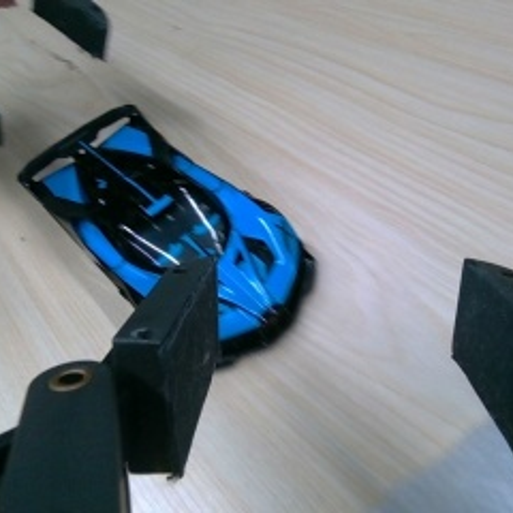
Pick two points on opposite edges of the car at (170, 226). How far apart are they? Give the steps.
Physical size ≈ 6.6 cm
Opposite edges: (122, 293), (210, 172)
Size in the image = √((210 - 122)² + (293 - 172)²) = 150 px
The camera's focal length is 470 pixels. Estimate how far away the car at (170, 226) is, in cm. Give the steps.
Depth = focal length × physical size / size in the image = 470 × 6.6 / 150 = 20.7 cm
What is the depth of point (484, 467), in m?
0.141
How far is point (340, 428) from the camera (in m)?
0.155
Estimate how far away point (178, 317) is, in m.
0.075
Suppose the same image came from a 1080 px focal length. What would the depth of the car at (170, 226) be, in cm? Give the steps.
Depth = focal length × physical size / size in the image = 1080 × 6.6 / 150 = 47.5 cm
